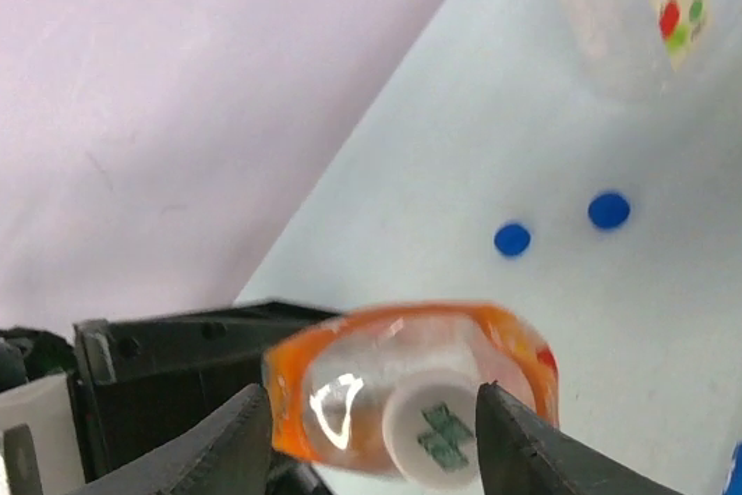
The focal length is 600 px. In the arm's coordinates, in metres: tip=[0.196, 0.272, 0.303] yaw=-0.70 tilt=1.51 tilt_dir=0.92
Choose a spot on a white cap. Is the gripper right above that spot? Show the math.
White cap: at (428, 413)
Going straight down, the gripper lands at: (431, 434)
Gap right in the image ≈ 0.000 m
Gap up in the image ≈ 0.006 m
Image right, in the arm's axes = (cos(yaw), sin(yaw)) = (cos(-0.70), sin(-0.70)) = (0.765, -0.644)
Image up, in the arm's axes = (-sin(yaw), cos(yaw)) = (0.644, 0.765)
Move = gap right × image right + gap up × image up = 0.000 × (0.765, -0.644) + 0.006 × (0.644, 0.765) = (0.004, 0.005) m
Goal = tip + move = (0.196, 0.272) + (0.004, 0.005) = (0.200, 0.277) m
Distance to move = √(0.004² + 0.005²) = 0.006 m
Lined up (within 0.02 m)? 0.006 < 0.02, so yes
